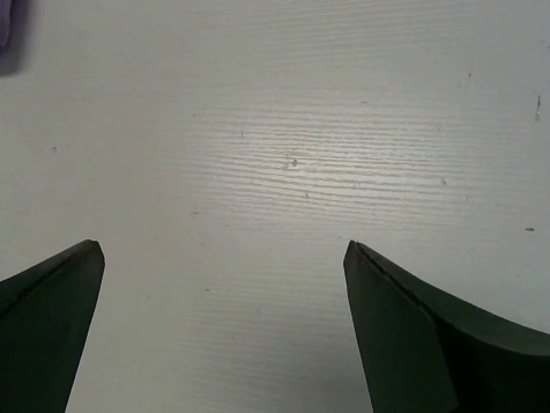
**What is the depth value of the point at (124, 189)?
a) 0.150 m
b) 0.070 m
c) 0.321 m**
c

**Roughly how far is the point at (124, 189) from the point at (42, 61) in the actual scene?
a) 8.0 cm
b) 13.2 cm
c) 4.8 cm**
b

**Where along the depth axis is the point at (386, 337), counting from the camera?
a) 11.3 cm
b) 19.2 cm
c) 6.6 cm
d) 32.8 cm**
a

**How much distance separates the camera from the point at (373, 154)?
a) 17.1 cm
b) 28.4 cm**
b

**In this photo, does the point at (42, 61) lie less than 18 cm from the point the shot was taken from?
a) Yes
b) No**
b

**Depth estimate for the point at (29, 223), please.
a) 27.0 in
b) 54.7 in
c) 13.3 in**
c

